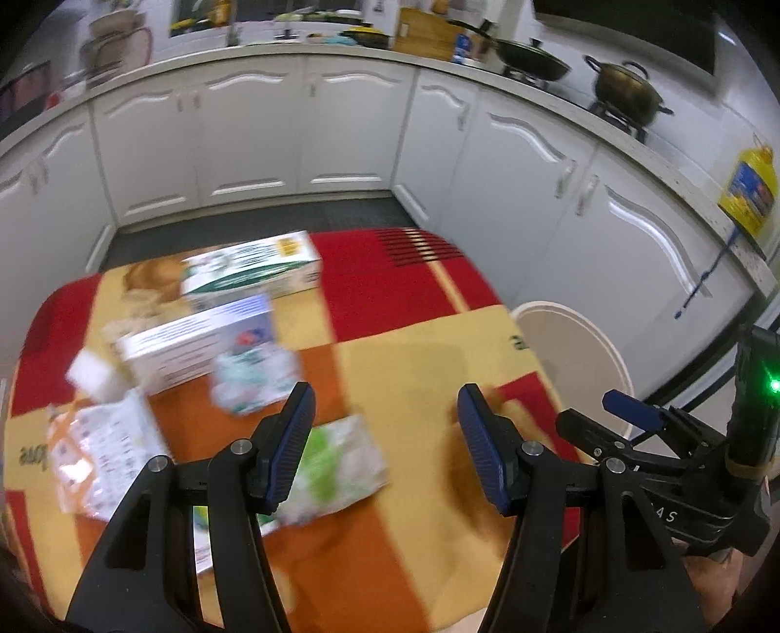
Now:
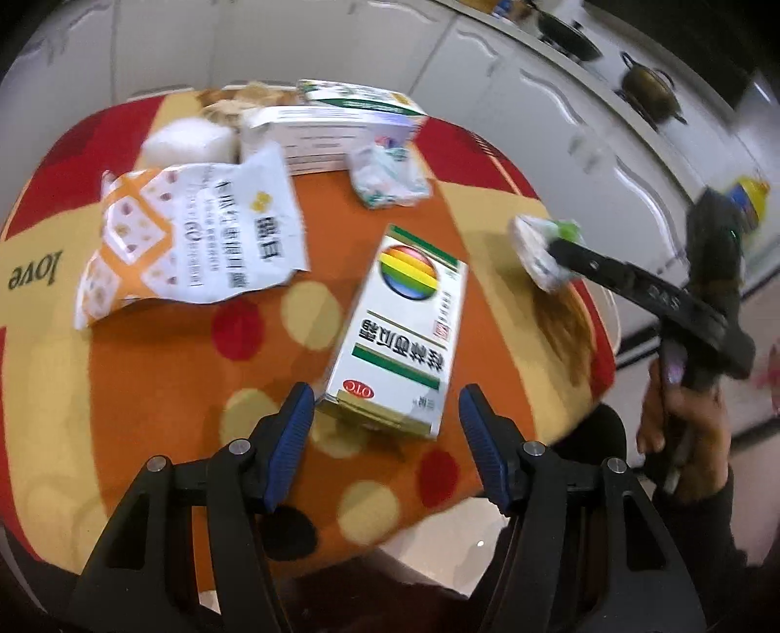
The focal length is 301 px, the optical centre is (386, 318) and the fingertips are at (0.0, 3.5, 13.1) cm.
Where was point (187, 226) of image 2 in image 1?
[101, 460]
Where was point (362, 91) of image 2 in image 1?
[241, 255]
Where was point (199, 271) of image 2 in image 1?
[113, 498]
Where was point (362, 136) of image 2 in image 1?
[224, 338]
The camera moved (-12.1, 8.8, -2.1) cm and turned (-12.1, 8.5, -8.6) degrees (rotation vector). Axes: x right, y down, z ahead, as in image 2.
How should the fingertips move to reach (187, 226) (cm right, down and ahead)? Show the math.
Same point in image 1: (101, 460)
Lens distortion: too large to triangulate
Depth by eye ~ 12.0 cm
Right of the camera ~ -9.8 cm
Down from the camera ~ -4.6 cm
Offset = (right, down, depth) - fingertips = (-9.8, -4.6, 12.0) - (0.0, 3.5, 13.1) = (-9.8, -8.1, -1.1) cm
Between the fingers? no
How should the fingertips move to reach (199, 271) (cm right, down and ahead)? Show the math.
Same point in image 1: (113, 498)
Lens distortion: too large to triangulate
Depth by eye ~ 11.6 cm
Right of the camera ~ -8.4 cm
Down from the camera ~ -2.1 cm
Offset = (right, down, depth) - fingertips = (-8.4, -2.1, 11.6) - (0.0, 3.5, 13.1) = (-8.4, -5.6, -1.5) cm
Between the fingers? no
